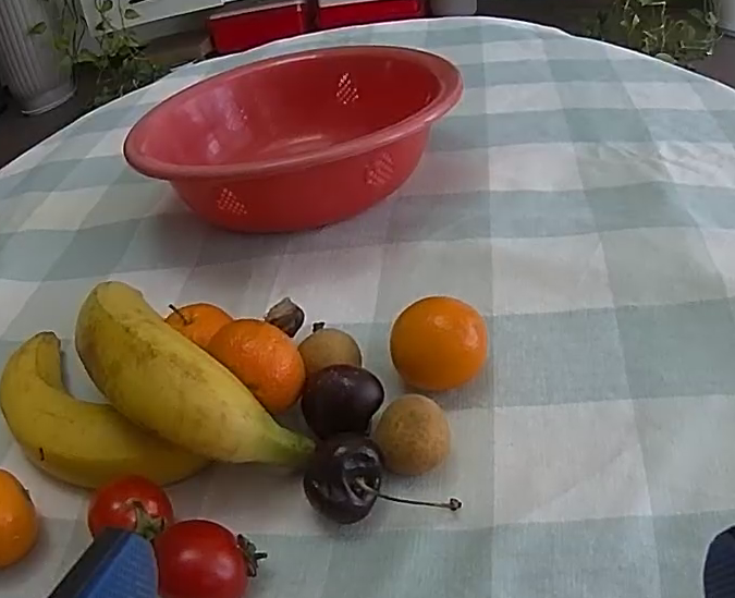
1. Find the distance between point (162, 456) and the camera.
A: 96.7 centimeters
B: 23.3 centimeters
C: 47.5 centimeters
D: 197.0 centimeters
B: 23.3 centimeters
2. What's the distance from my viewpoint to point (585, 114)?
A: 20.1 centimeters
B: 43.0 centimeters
B: 43.0 centimeters
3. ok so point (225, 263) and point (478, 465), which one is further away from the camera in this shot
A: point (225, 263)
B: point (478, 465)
A: point (225, 263)
